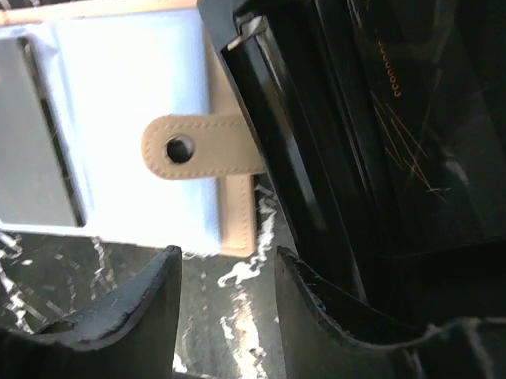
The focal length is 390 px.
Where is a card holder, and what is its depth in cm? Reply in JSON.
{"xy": [222, 223], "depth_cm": 17.0}
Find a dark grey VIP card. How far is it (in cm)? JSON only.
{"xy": [11, 136], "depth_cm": 17.4}
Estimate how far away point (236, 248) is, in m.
0.17
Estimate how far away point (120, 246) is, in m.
0.20
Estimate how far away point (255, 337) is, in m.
0.20
